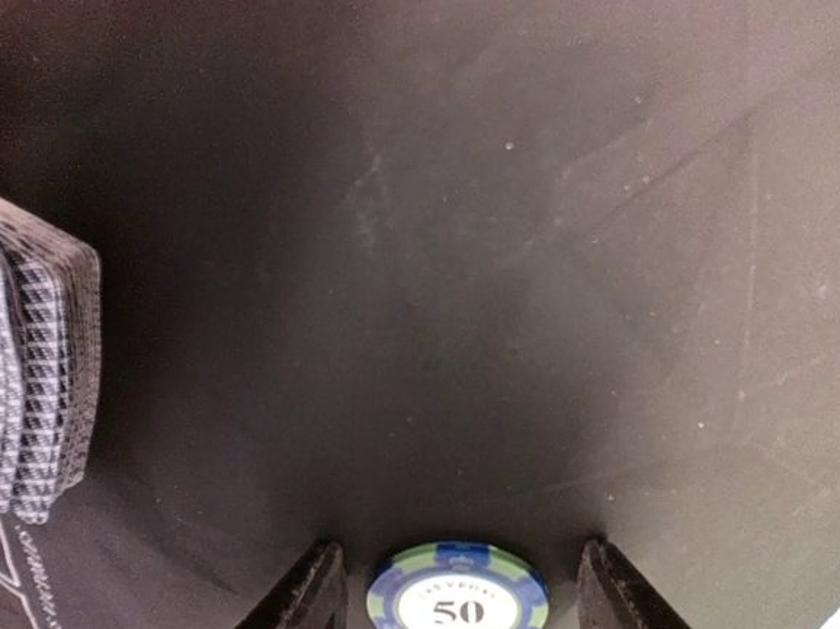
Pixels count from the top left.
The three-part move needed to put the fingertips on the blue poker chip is 0.3 cm left, 0.2 cm down and 0.7 cm back.
